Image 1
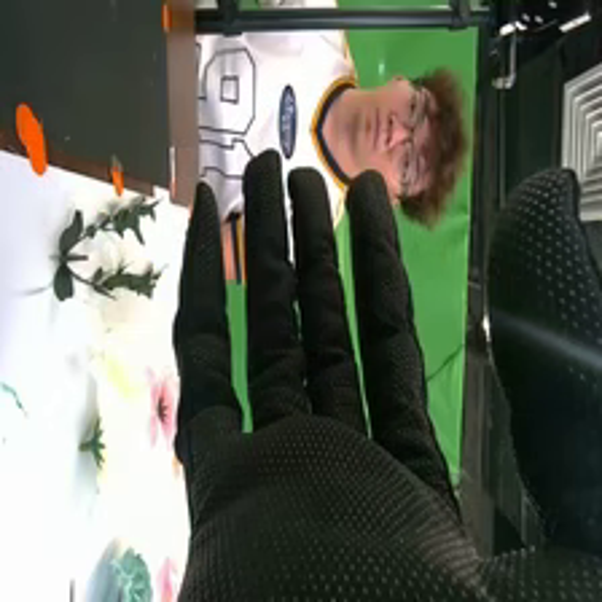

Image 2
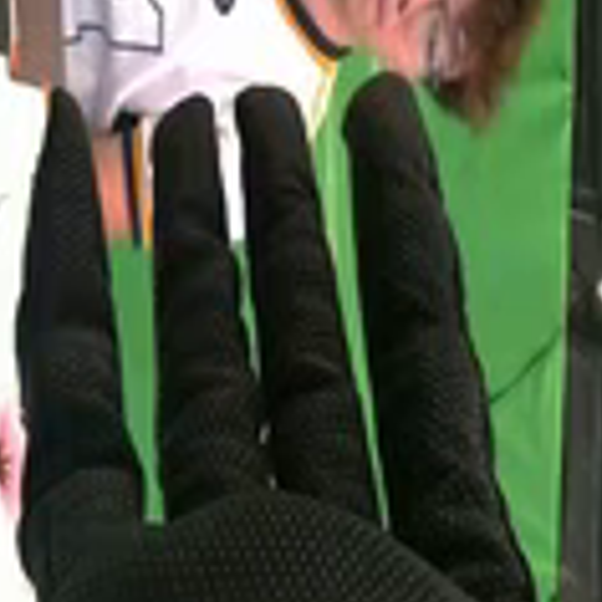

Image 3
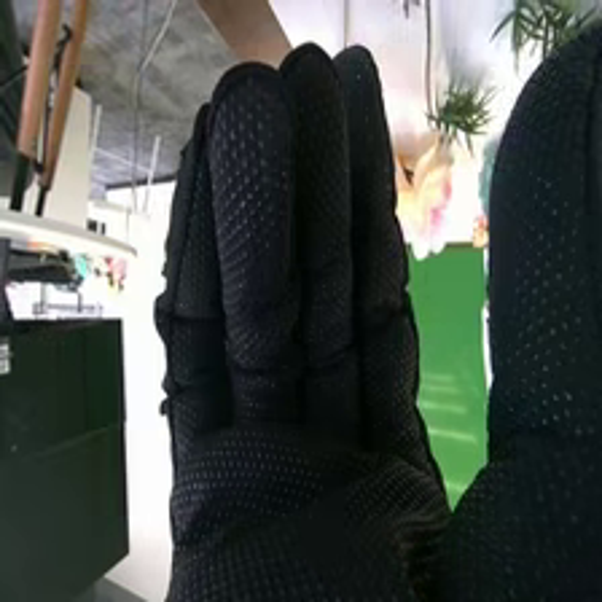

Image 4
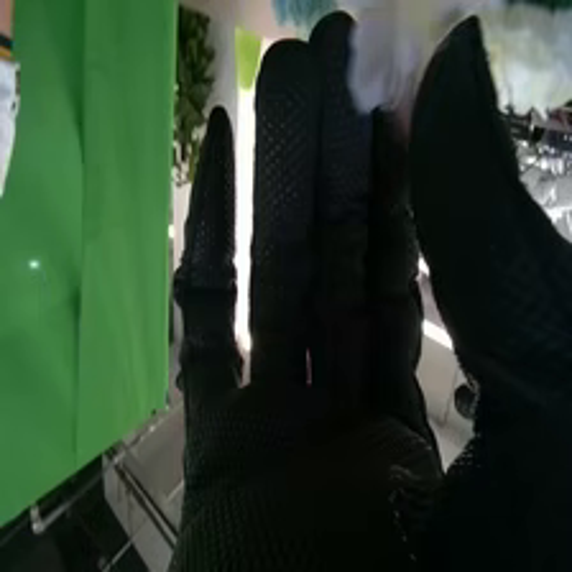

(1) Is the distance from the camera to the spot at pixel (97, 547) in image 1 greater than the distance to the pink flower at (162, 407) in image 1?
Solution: nope
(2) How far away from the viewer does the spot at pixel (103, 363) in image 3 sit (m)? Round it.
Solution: The camera is 0.75 m from the spot at pixel (103, 363) in image 3.
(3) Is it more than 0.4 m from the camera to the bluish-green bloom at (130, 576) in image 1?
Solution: nope
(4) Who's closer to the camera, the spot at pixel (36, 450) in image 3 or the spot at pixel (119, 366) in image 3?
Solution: The spot at pixel (36, 450) in image 3 is nearer.
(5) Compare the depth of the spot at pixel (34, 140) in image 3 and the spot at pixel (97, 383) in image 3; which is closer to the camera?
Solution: The spot at pixel (34, 140) in image 3 is nearer the lens.
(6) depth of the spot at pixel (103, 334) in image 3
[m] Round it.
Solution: Its depth is about 0.76 m.
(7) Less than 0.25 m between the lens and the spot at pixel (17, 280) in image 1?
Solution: yep
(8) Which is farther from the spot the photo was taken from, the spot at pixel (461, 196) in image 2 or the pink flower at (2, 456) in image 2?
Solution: That would be the spot at pixel (461, 196) in image 2.
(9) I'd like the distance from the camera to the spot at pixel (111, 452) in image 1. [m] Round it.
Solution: Maybe 0.24 m.
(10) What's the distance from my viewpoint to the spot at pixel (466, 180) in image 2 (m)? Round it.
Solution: Its depth is about 1.42 m.
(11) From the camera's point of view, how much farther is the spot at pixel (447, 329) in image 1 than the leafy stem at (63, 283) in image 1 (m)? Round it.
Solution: Approximately 1.21 m.
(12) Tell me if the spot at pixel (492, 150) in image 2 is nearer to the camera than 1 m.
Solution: nope
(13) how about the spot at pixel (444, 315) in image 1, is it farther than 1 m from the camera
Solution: yep
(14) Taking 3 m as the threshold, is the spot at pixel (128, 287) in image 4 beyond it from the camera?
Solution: nope
